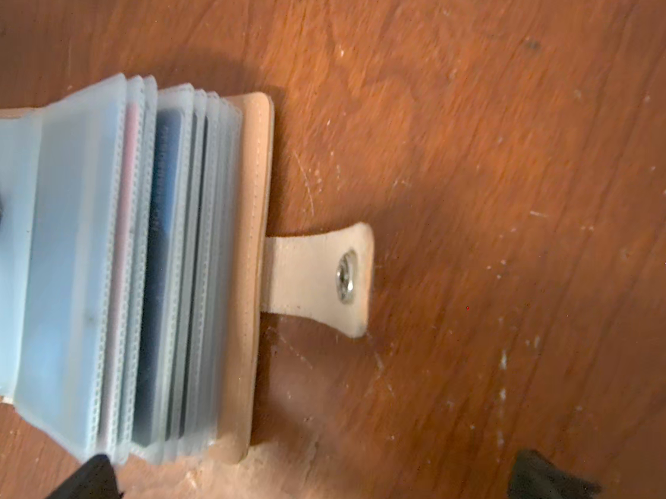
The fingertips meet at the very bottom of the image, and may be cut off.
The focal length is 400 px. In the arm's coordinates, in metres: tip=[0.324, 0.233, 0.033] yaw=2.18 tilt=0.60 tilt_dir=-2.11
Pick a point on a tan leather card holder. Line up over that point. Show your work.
Tan leather card holder: pixel (257, 207)
Where the gripper would land: (339, 442)
Error right in the picture ≈ -0.023 m
Error up in the picture ≈ 0.063 m
Picture right, in the arm's axes = (cos(yaw), sin(yaw)) = (cos(2.18), sin(2.18)) = (-0.572, 0.820)
Picture up, in the arm's axes = (-sin(yaw), cos(yaw)) = (-0.820, -0.572)
Move = error right × picture right + error up × picture up = -0.023 × (-0.572, 0.820) + 0.063 × (-0.820, -0.572) = (-0.039, -0.055) m
New position = tip + move = (0.324, 0.233) + (-0.039, -0.055) = (0.285, 0.178) m
Distance to move = √((-0.039)² + (-0.055)²) = 0.067 m
Already lined up (within 0.02 m)? 0.067 ≥ 0.02, so no
